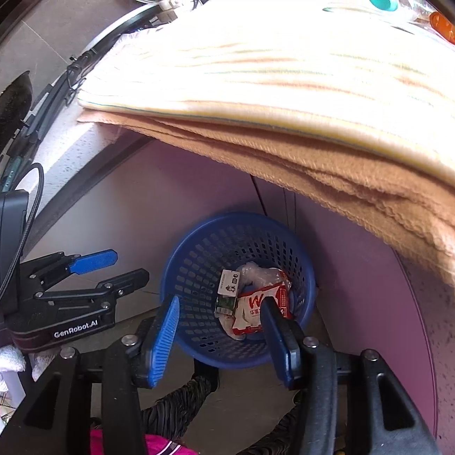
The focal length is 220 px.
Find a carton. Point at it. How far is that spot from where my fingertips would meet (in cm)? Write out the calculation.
Where the fingertips would meet: pixel (218, 302), depth ≈ 12.9 cm
Carton: pixel (229, 284), depth ≈ 44.0 cm
Ahead = object depth - fingertip depth = 44.0 - 12.9 = 31.1 cm
Right of the fingertips ≈ 2.5 cm
Down from the fingertips ≈ 4.9 cm
Distance = √(ahead² + right² + down²) = √(31.1² + 2.5² + 4.9²) = 31.6 cm
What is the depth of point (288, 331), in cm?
8.5
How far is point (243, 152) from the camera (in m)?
0.100
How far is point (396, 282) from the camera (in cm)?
10.5
